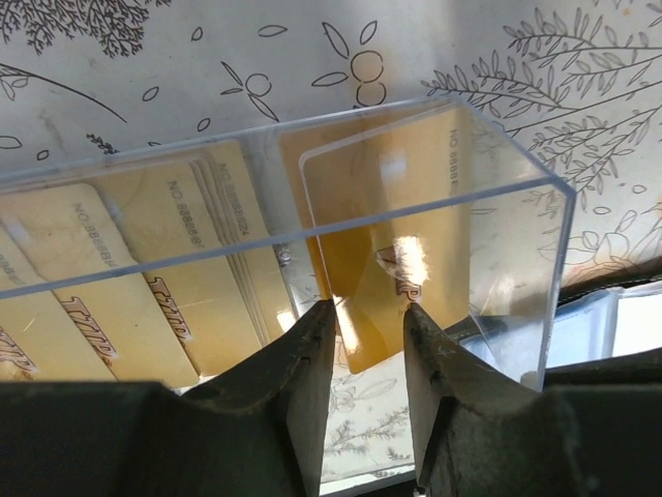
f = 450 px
For alignment with the card near x=57, y=222, what lateral step should the arm take?
[A] left by 90 mm
[B] right by 90 mm
[A] left by 90 mm
What's the approach-axis offset to the card near x=57, y=222 from the fingertips?
8 mm
